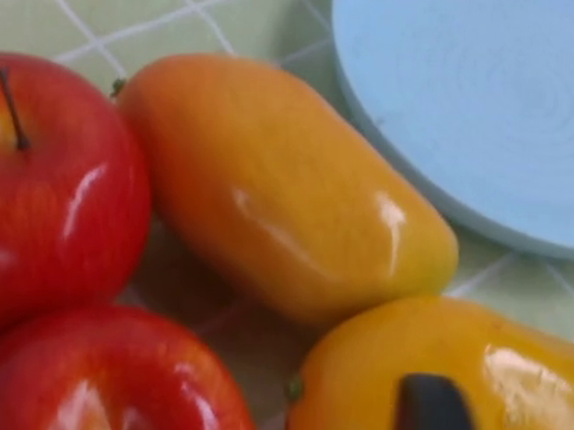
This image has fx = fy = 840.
Looking at this photo, is the spot at x=335, y=162 or the spot at x=468, y=106 farther from where the picture was taken? Answer in JSON. -> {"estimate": "spot at x=468, y=106"}
Looking at this photo, is the spot at x=296, y=143 or the spot at x=45, y=158 farther from where the picture was taken? Answer in JSON. -> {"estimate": "spot at x=296, y=143"}
Looking at this photo, is the spot at x=422, y=330 or the spot at x=422, y=60 farther from where the picture was taken? Answer in JSON. -> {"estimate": "spot at x=422, y=60"}
depth from camera for the spot at x=504, y=41
[centimetres] Roughly is fine. Answer in JSON. -> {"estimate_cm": 39}
In the actual world, the spot at x=296, y=143 is how far from the spot at x=45, y=158? [centimetres] Roughly is fine. Answer in JSON. -> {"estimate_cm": 8}
Let me check the distance from the spot at x=468, y=106 to the spot at x=335, y=162. [centimetres] Roughly is fine. Answer in JSON. -> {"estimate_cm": 13}
